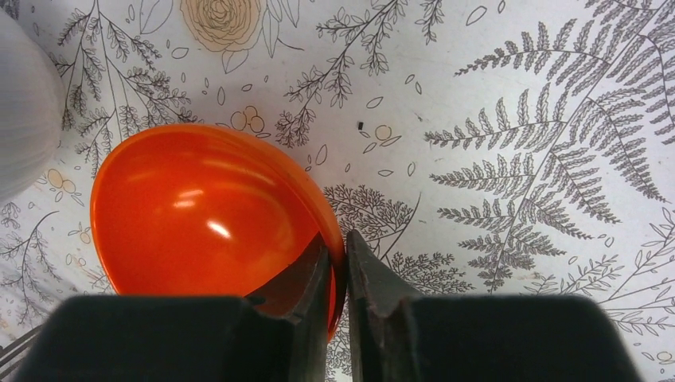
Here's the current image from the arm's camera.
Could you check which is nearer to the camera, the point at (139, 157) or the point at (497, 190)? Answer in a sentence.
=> Looking at the point at (139, 157) and the point at (497, 190), the camera sits closer to the point at (139, 157).
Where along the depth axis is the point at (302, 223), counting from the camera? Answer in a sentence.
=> From the viewpoint of this photo, the point at (302, 223) is 14.9 centimeters away.
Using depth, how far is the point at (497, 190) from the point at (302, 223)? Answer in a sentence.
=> Measured in 3D, the distance from the point at (497, 190) to the point at (302, 223) is 9.0 centimeters.
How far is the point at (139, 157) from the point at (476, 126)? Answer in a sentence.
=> Taking depth into account, the point at (139, 157) and the point at (476, 126) are 14.0 centimeters apart.
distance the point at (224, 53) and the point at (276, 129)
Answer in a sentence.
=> The point at (224, 53) and the point at (276, 129) sit about 4.2 centimeters from each other.
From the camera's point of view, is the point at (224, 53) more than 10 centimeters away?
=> Yes.
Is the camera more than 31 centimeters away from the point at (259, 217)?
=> No.
